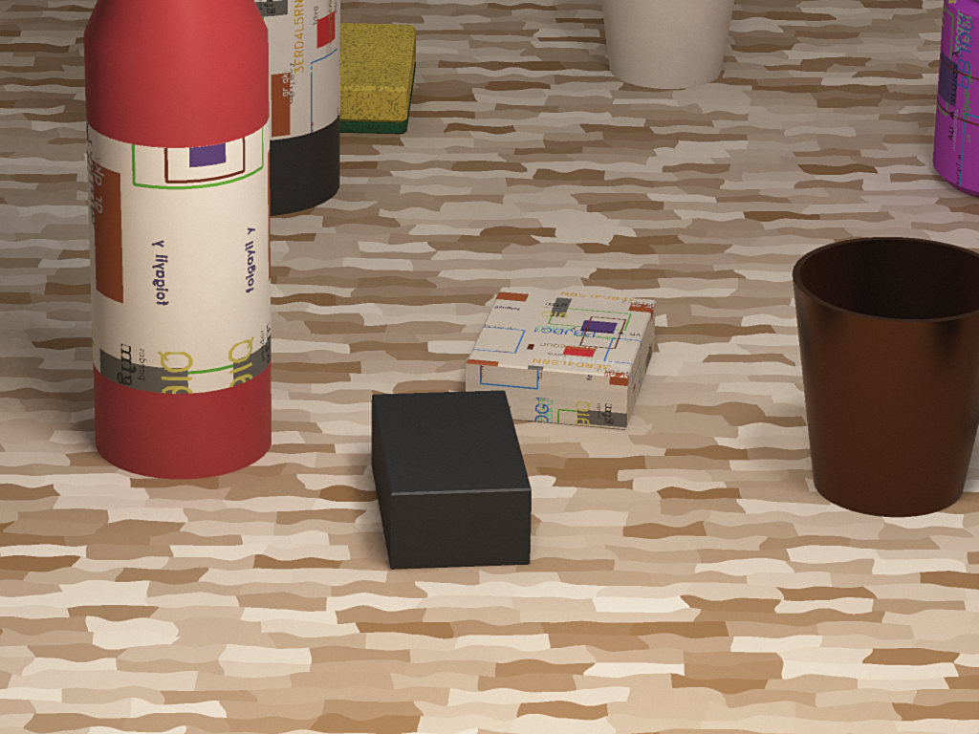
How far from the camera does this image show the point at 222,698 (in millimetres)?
1455

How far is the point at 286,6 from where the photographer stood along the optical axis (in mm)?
1853

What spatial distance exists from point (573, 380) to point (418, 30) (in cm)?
52.2

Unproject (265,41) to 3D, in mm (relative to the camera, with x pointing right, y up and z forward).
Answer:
(-92, 133, 1576)

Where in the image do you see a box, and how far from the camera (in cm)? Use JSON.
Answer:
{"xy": [450, 480], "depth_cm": 155.0}

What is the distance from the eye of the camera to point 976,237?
188.4 cm

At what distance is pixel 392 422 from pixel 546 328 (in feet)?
0.447

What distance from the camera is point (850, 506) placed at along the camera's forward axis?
1.607 m

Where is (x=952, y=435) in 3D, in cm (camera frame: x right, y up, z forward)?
(19.2, -2.8, 158.9)

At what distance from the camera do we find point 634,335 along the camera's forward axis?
5.592 feet

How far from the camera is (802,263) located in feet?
5.268

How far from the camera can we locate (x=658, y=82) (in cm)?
206.7

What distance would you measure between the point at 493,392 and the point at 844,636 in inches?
8.09

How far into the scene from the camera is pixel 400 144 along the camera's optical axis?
1.986m

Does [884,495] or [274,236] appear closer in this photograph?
[884,495]

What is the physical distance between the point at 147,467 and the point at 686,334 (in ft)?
0.928

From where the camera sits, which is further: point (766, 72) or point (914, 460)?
point (766, 72)

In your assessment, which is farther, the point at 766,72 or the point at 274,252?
the point at 766,72
